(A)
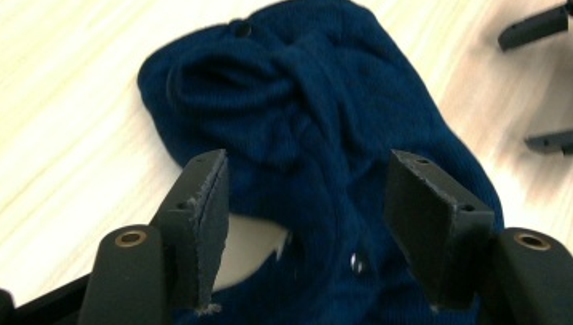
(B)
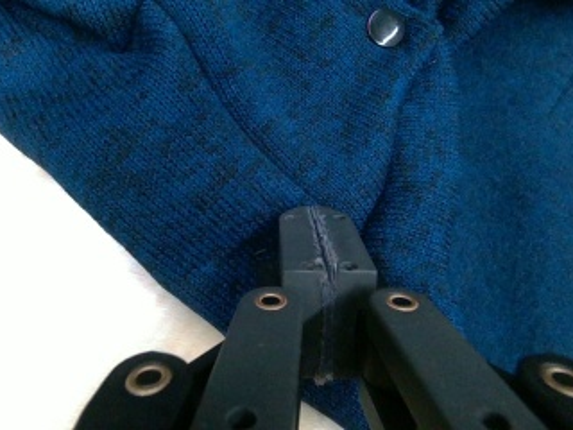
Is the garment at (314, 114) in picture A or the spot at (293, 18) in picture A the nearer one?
The garment at (314, 114) in picture A
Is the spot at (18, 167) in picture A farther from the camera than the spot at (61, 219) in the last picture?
Yes
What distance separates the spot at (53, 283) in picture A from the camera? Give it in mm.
Approximately 193 millimetres
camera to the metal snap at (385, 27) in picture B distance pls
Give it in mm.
Approximately 125 millimetres
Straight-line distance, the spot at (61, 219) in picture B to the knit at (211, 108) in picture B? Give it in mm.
Approximately 56 millimetres
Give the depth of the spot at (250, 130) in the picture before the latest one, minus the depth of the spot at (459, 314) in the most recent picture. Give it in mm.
67 millimetres
